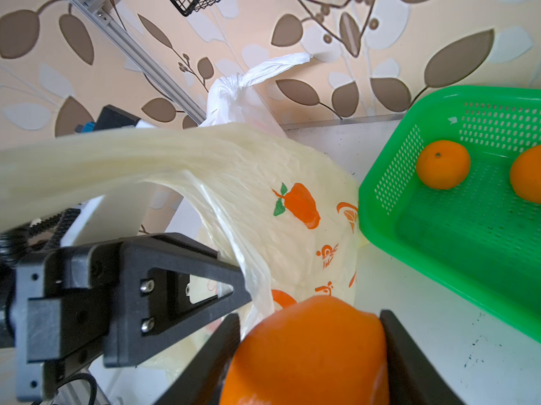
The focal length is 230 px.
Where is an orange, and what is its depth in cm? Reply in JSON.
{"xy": [311, 356], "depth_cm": 7.4}
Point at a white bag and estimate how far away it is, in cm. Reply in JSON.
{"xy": [235, 104], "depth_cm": 43.2}
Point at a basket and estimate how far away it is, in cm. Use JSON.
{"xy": [532, 260], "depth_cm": 28.9}
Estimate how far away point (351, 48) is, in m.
0.435
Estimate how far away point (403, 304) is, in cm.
33.4
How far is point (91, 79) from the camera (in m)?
0.581
